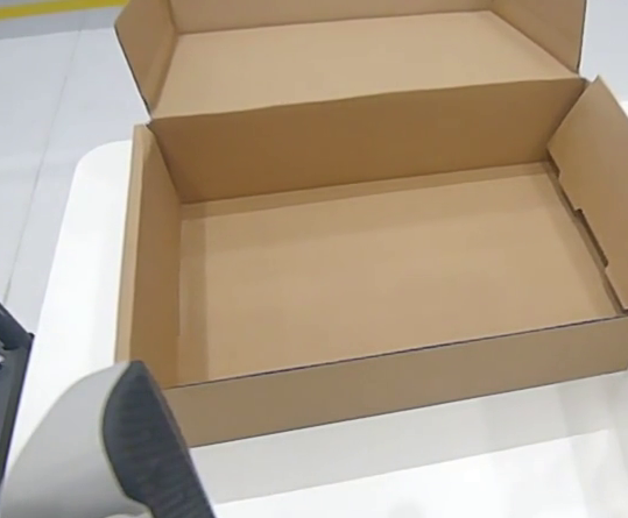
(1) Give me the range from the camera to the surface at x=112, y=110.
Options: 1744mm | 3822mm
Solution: 1744mm
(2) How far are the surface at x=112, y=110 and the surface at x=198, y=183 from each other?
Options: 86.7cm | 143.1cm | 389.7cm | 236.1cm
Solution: 143.1cm
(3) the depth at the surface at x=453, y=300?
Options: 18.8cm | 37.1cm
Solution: 37.1cm
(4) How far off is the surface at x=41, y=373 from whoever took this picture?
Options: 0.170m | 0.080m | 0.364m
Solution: 0.364m
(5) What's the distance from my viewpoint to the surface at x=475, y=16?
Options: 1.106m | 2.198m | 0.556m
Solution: 0.556m
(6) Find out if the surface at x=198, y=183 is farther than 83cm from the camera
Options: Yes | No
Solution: No
